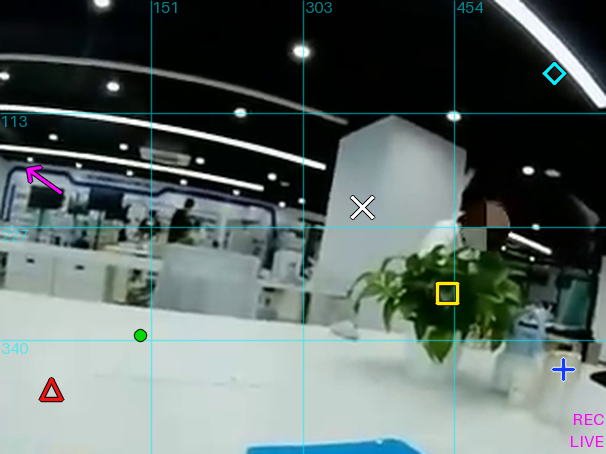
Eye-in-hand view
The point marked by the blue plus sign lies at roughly 0.55 meters from the camera.
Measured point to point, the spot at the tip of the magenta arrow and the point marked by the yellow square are 5.88 meters apart.
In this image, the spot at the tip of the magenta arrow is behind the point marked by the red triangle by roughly 4.15 meters.
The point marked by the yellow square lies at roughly 0.72 meters from the camera.
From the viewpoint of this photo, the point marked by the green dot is 0.75 meters away.
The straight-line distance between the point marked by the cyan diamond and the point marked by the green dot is 2.98 meters.
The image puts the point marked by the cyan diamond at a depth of 2.21 meters.
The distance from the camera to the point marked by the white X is 3.46 meters.
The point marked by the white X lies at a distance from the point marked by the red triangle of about 3.22 meters.
